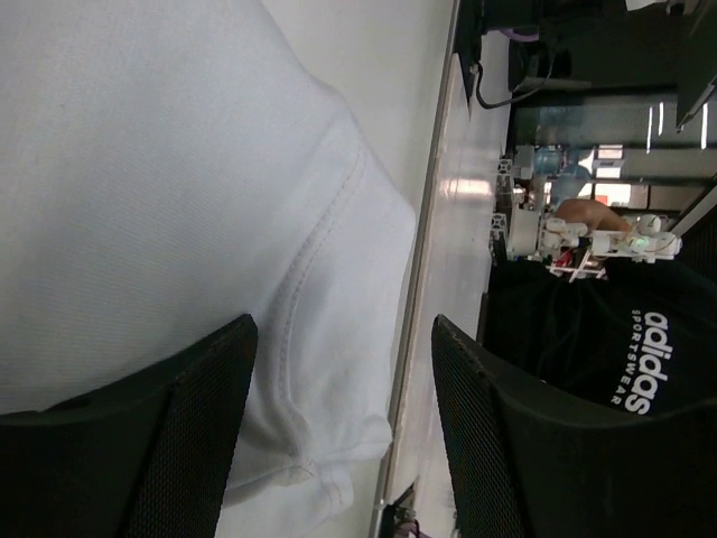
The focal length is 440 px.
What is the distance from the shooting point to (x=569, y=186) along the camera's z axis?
3.710m

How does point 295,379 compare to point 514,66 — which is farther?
point 514,66

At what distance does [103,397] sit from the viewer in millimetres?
80

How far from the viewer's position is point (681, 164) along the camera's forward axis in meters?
3.698

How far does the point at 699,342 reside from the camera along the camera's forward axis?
0.917m

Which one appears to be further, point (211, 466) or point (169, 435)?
point (211, 466)

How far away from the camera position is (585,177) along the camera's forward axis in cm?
367.0

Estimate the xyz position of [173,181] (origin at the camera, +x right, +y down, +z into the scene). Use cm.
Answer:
(-4.9, -2.4, 11.6)

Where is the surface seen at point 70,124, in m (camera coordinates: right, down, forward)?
(-0.061, -0.031, 0.092)

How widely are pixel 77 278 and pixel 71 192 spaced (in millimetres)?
19

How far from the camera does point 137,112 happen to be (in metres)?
0.105

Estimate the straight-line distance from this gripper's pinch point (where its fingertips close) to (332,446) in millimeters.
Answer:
66

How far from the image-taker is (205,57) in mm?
121

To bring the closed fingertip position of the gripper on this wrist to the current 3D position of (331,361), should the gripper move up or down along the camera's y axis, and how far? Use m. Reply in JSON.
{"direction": "down", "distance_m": 0.020}

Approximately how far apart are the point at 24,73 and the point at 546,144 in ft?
13.249

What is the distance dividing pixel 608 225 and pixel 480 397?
3.293 ft

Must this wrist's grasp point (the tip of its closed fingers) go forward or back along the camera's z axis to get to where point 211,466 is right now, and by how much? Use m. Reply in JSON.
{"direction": "back", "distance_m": 0.042}

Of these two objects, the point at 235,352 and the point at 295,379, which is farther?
the point at 295,379

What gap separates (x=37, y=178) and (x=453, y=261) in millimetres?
463

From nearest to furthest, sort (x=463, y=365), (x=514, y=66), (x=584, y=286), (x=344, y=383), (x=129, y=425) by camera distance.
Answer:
(x=129, y=425) → (x=463, y=365) → (x=344, y=383) → (x=514, y=66) → (x=584, y=286)

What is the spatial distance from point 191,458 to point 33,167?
0.223 feet

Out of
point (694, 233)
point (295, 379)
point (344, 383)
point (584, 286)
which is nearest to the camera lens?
point (295, 379)

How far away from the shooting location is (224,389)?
0.117 metres

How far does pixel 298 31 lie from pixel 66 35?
10.3 centimetres

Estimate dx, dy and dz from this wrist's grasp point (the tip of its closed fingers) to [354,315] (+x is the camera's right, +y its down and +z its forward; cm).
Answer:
(0.4, 0.2, 4.9)

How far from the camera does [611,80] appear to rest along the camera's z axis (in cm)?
324.0

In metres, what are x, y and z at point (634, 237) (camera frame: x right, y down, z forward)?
(0.542, -0.071, 0.856)
